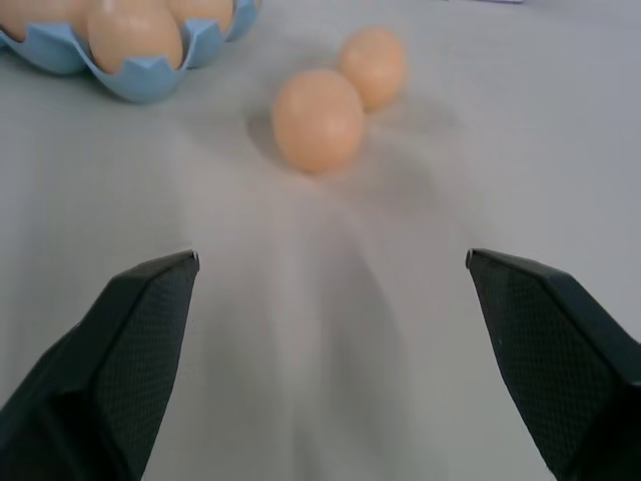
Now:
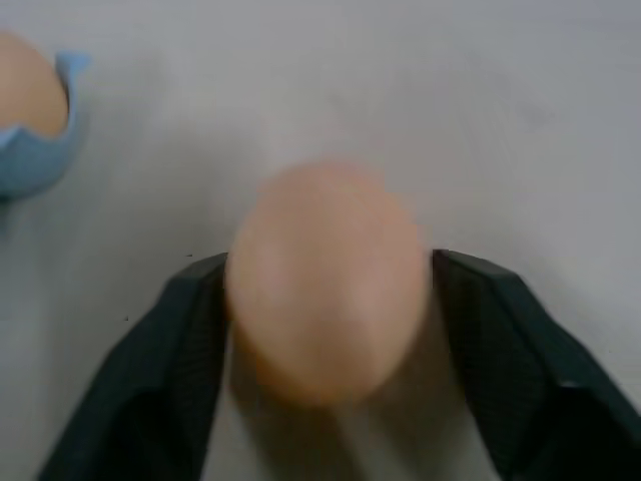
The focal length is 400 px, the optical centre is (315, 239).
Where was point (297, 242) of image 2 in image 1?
[370, 53]
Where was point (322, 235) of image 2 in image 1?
[379, 53]
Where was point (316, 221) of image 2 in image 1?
[378, 50]
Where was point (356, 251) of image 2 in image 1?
[390, 62]
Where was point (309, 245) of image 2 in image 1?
[374, 55]
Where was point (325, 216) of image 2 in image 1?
[381, 49]
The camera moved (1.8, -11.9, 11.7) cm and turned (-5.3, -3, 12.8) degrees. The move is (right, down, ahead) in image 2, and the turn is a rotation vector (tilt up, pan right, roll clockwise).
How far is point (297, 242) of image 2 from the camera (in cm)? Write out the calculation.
In image 1: (370, 53)
Lens distortion: small
Without the rotation = (370, 53) rotated by (5.3, 3, -12.8) degrees = (345, -6)
Disparity in y = -6 - 242 = -248 px
Pixels from centre = -6 - 239 = -245 px
Depth = (focal length * move down - pixels from centre * move ahead) / disparity = (400 * (-11.9) - (-245) * 11.7) / (-248) = (-4760 - (-2866.5)) / (-248) = -1893.5 / (-248) = 7.6 cm
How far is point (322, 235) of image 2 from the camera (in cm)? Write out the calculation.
In image 1: (379, 53)
Lens distortion: small
Without the rotation = (379, 53) rotated by (5.3, 3, -12.8) degrees = (355, -8)
Disparity in y = -8 - 235 = -243 px
Pixels from centre = -8 - 239 = -247 px
Depth = (focal length * move down - pixels from centre * move ahead) / disparity = (400 * (-11.9) - (-247) * 11.7) / (-243) = (-4760 - (-2889.9)) / (-243) = -1870.1 / (-243) = 7.7 cm
